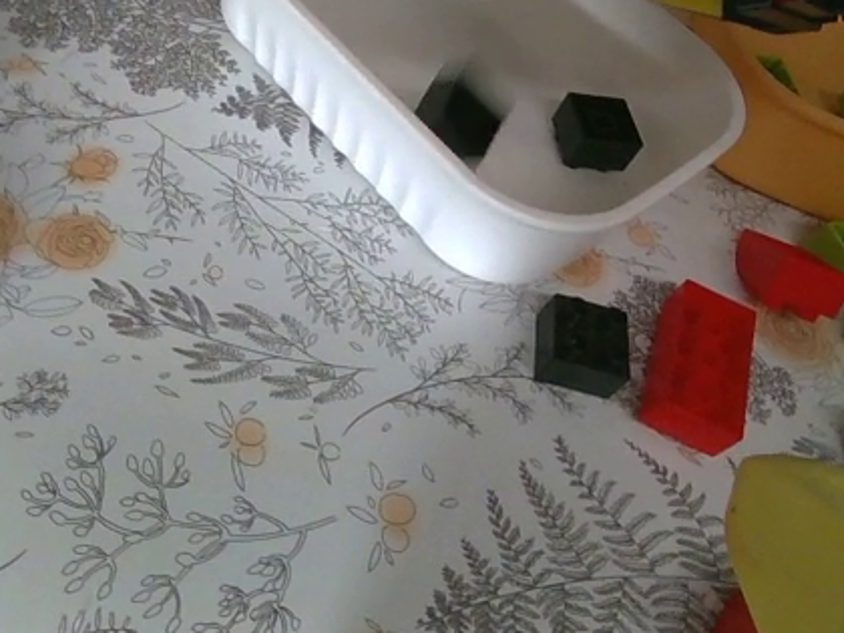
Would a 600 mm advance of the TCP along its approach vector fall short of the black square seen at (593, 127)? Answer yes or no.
no
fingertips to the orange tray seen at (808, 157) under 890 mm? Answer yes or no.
yes
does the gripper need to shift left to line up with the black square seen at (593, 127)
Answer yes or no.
no
